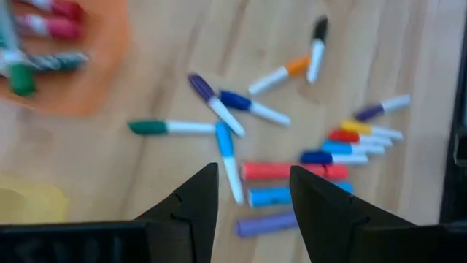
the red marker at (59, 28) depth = 22.8 cm
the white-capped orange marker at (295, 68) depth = 27.8 cm
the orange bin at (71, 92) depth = 23.5 cm
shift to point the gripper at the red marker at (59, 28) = left by 18.2 cm / up by 7.4 cm
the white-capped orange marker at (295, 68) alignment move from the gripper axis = right by 6.0 cm / up by 3.3 cm
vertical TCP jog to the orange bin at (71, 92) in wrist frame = up by 1.4 cm
